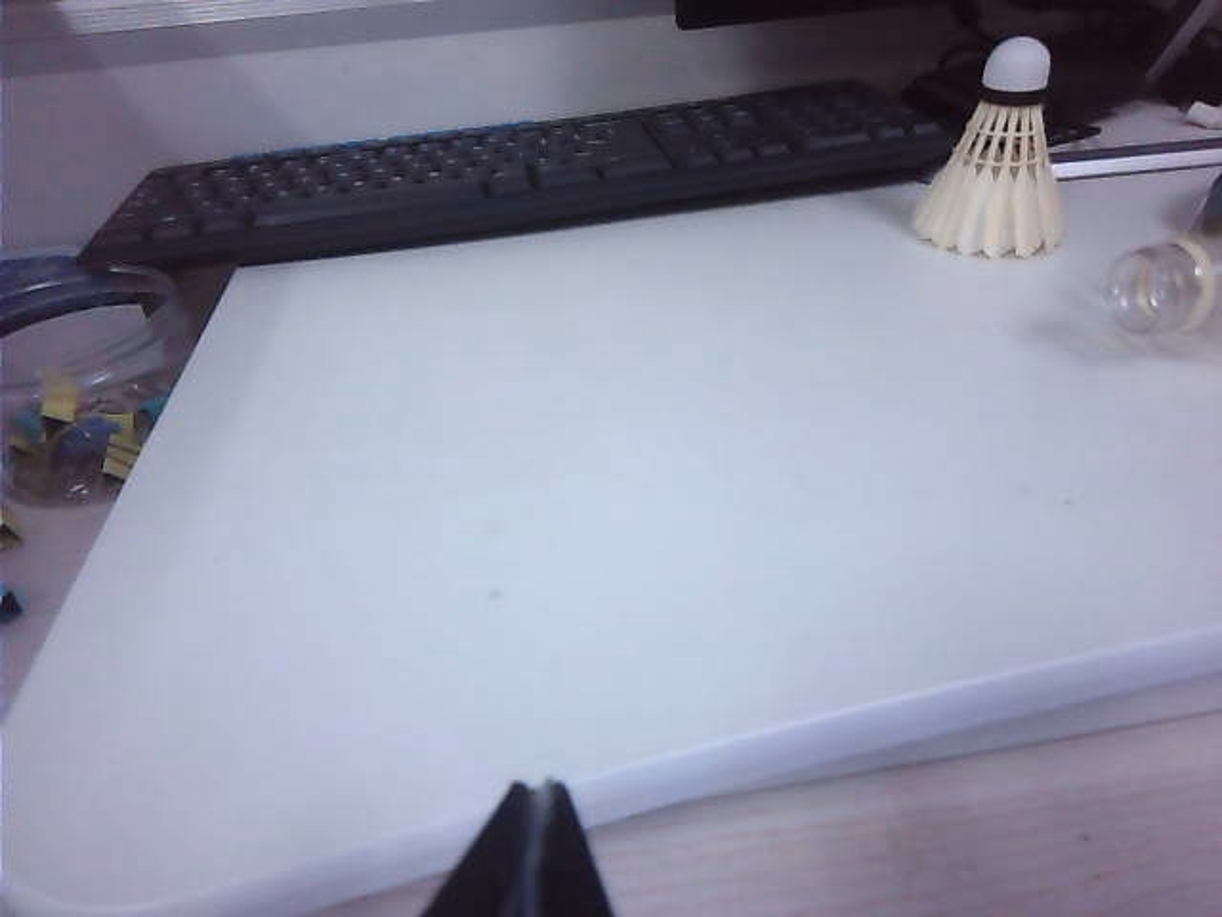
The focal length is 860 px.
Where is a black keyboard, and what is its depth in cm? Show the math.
Pixel: (518, 170)
Endpoints: (98, 230), (937, 124)
Size in pixels = √((937 - 98)² + (230 - 124)²) = 846 px
Real size ≈ 42.7 cm
Depth = focal length · real size / size in pixels = 860 · 42.7 / 846 = 43.4 cm
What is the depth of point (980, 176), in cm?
38.1
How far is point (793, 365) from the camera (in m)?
0.33
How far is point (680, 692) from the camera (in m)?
0.21
